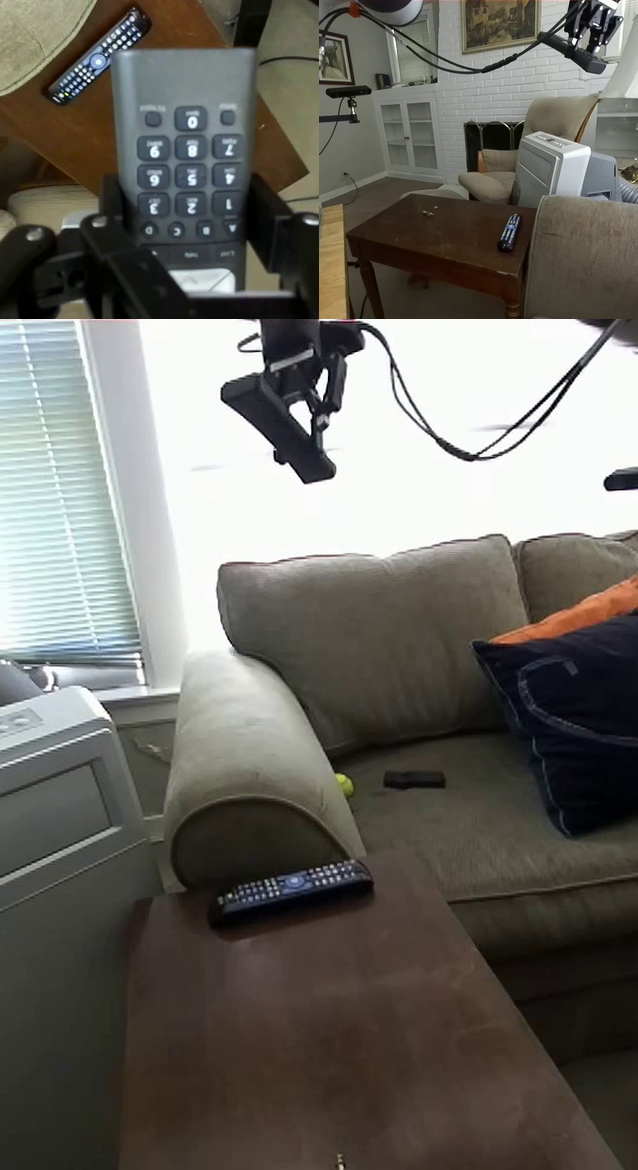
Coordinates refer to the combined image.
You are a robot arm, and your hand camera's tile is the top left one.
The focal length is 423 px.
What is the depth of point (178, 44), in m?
0.71
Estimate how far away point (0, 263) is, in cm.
10.4
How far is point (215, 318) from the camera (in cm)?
8.9
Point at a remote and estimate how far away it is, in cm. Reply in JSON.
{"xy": [188, 85], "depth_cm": 14.2}
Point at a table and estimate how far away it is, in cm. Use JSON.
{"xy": [183, 10], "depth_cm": 67.8}
